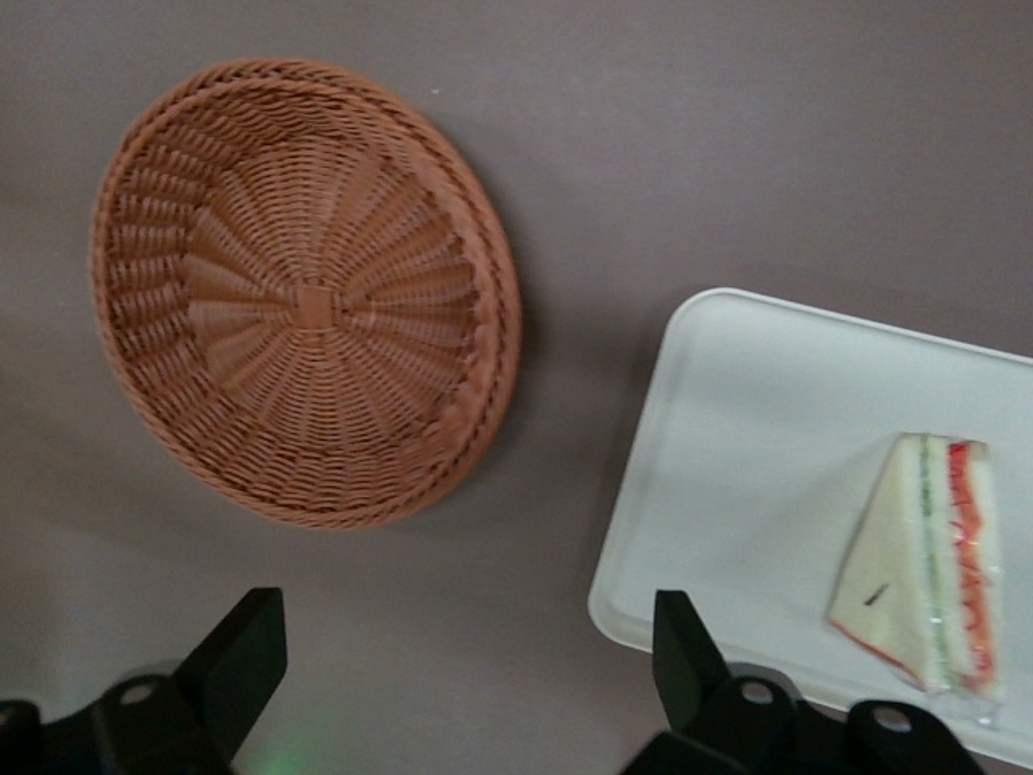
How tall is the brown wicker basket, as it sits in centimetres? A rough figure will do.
6 centimetres

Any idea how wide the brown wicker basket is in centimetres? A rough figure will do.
29 centimetres

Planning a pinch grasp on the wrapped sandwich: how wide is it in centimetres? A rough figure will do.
9 centimetres

